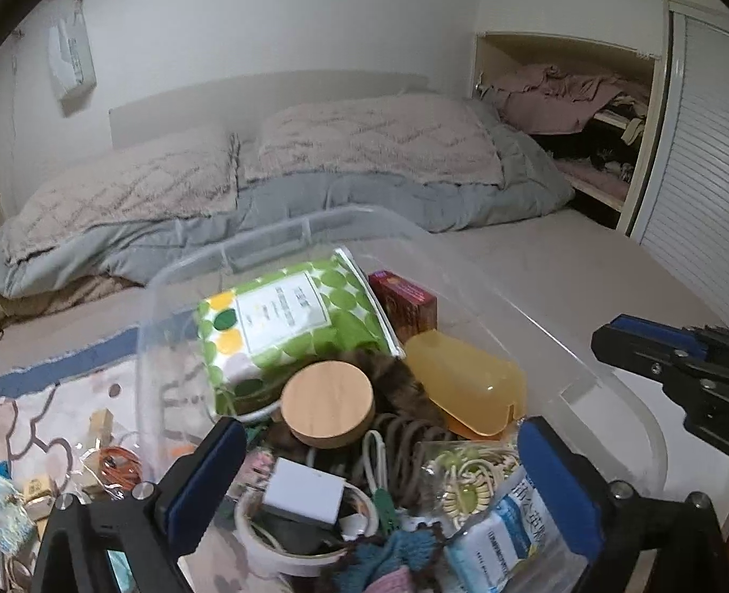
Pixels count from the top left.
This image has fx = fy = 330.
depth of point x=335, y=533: 16.4 centimeters
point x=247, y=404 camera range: 25.3 centimeters
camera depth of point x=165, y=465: 13.4 centimeters
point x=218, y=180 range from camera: 65.1 centimeters
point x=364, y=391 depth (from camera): 22.0 centimeters
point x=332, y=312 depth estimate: 27.6 centimeters
